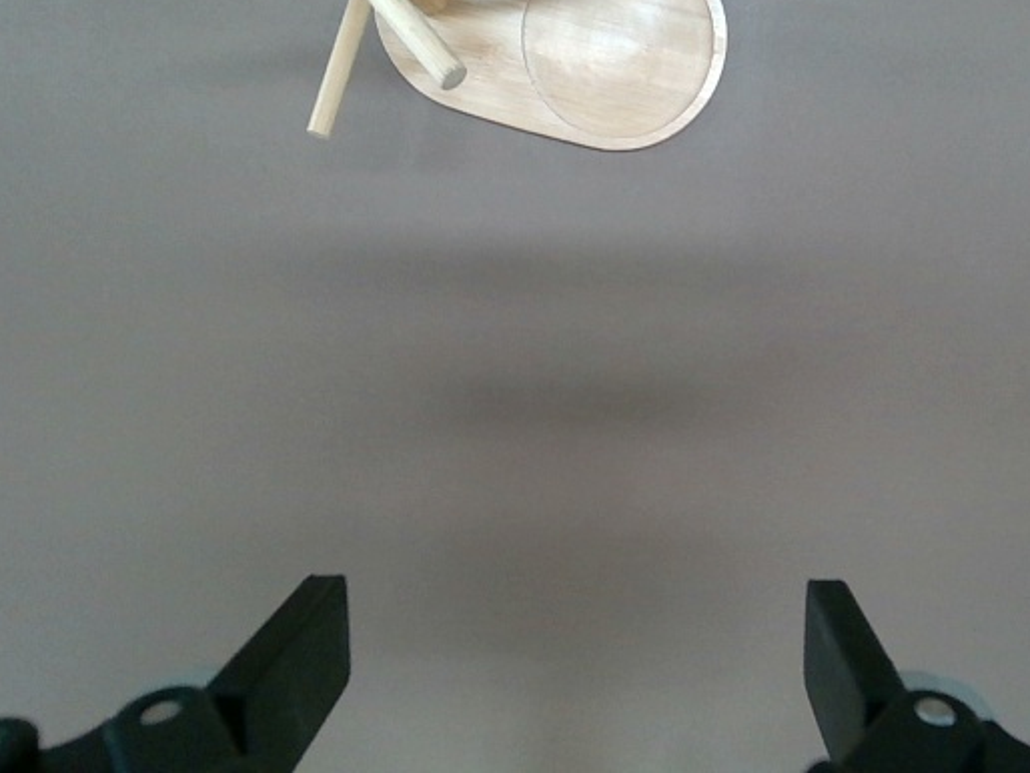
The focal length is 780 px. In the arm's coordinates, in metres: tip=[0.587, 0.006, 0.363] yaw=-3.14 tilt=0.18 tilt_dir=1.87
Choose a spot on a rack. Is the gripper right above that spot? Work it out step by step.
Rack: at (624, 35)
Going straight down, the gripper lands at: (584, 254)
Offset right in the picture ≈ 0.030 m
Offset up in the picture ≈ 0.139 m
Picture right, in the arm's axes = (cos(yaw), sin(yaw)) = (cos(-3.14), sin(-3.14)) = (-1.000, -0.002)
Picture up, in the arm's axes = (-sin(yaw), cos(yaw)) = (0.002, -1.000)
Move = offset right × picture right + offset up × picture up = 0.030 × (-1.000, -0.002) + 0.139 × (0.002, -1.000) = (-0.030, -0.139) m
New position = tip + move = (0.587, 0.006) + (-0.030, -0.139) = (0.557, -0.133) m
Length of the move = √((-0.030)² + (-0.139)²) = 0.142 m
Lined up (within 0.02 m)? 0.142 ≥ 0.02, so no
